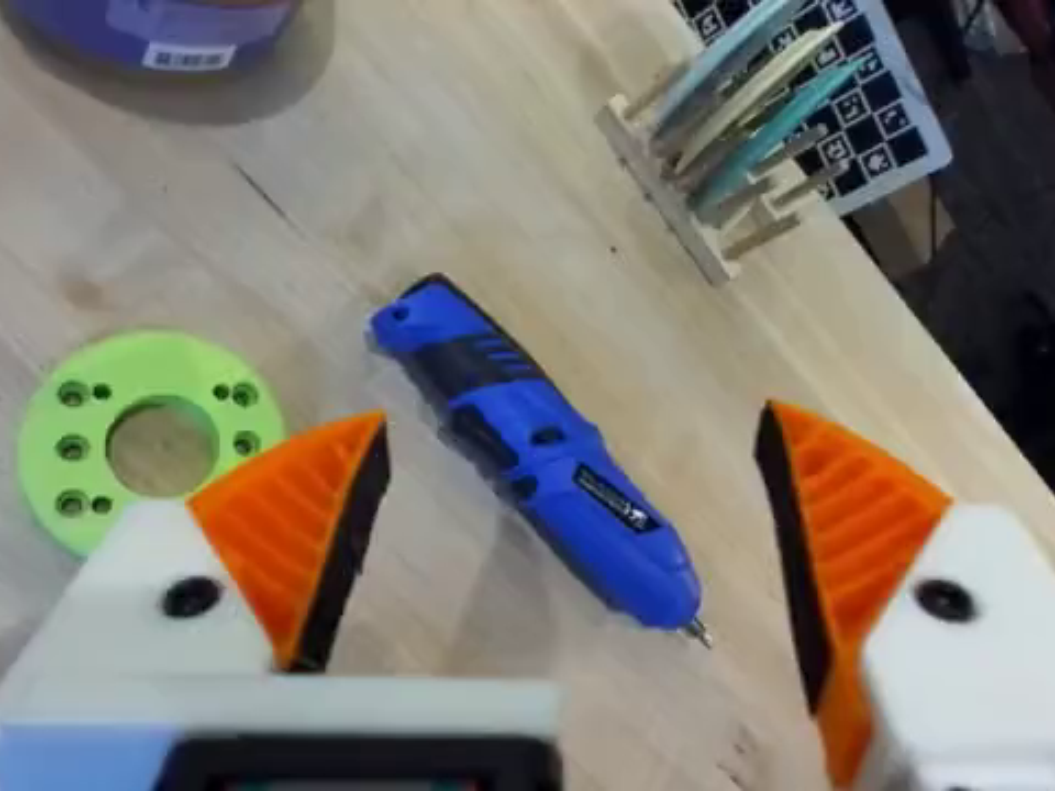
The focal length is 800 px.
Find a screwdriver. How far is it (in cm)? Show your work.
Position in the image: (537, 449)
Edge pixels: (511, 504), (594, 426)
Size in the image = sqrt((594 - 511)^2 + (504 - 426)^2) = 114 px
Real size: about 5.2 cm
Depth = focal length * real size / size in the image = 800 * 5.2 / 114 = 36.5 cm
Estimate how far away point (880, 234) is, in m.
2.130
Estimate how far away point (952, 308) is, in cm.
241.3
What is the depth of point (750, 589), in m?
0.454
